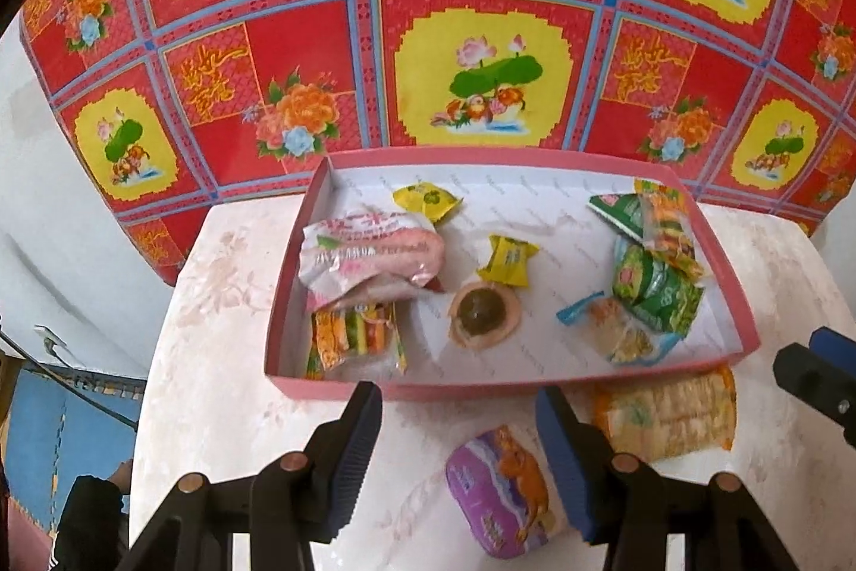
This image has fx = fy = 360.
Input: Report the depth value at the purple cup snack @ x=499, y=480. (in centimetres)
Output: It's about 14.3 centimetres away.
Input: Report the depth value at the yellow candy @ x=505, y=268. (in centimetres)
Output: It's about 20.5 centimetres away.
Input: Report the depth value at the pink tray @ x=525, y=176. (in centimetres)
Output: It's about 26.7 centimetres away.
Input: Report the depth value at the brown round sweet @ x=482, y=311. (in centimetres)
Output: It's about 19.5 centimetres away.
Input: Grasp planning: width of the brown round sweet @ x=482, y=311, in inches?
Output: roughly 1.1 inches
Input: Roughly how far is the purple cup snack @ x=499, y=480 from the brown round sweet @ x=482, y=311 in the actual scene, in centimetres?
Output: About 8.9 centimetres, straight-line.
